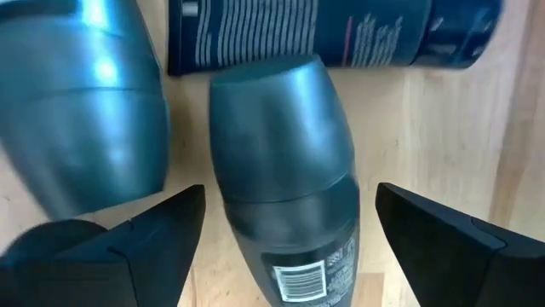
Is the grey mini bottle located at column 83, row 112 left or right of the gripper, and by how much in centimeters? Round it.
Left 6cm.
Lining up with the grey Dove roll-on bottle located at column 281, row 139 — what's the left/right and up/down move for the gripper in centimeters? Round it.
Left 1cm and up 3cm.
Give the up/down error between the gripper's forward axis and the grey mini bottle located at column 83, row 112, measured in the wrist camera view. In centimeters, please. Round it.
Up 4cm.
